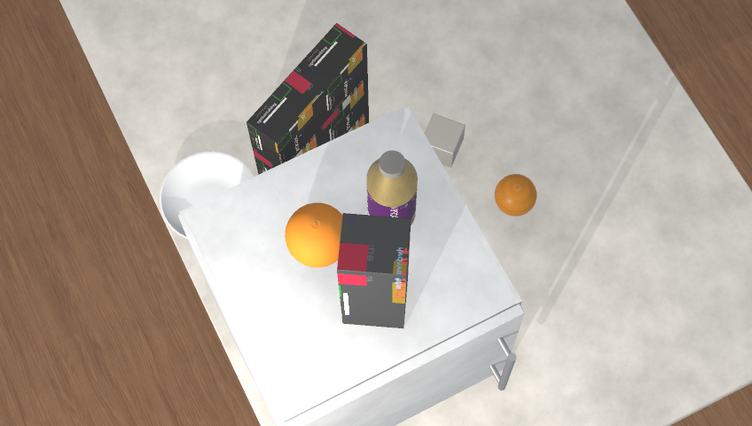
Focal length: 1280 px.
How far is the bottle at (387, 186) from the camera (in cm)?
151.5
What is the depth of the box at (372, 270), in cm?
137.1
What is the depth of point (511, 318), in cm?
156.1
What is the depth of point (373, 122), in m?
1.659
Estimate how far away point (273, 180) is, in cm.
163.0
